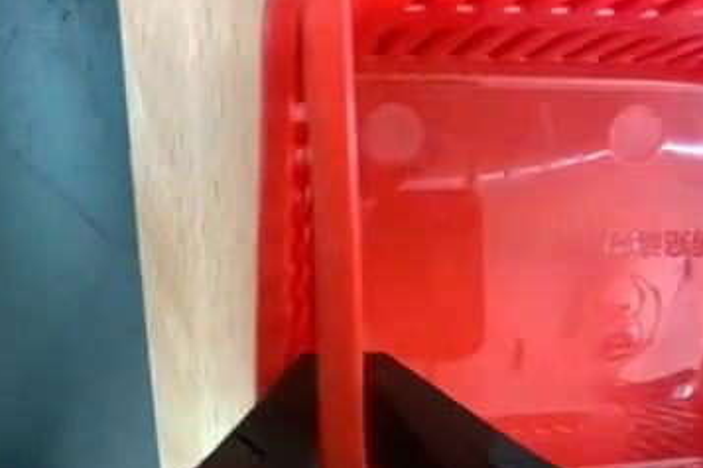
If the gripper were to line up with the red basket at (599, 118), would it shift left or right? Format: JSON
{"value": "right"}
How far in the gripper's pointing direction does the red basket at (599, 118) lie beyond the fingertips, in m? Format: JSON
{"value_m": 0.07}
